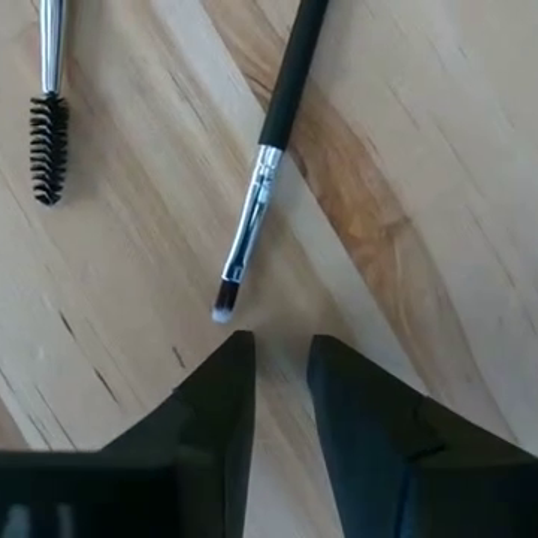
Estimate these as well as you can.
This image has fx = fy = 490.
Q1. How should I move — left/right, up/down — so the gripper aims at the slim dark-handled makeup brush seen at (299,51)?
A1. 0.0 cm right; 6.4 cm up

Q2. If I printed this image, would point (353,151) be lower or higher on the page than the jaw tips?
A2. higher

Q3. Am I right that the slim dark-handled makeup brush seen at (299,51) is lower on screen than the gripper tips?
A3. no

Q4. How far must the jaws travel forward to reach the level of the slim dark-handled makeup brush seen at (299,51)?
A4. 1.1 cm

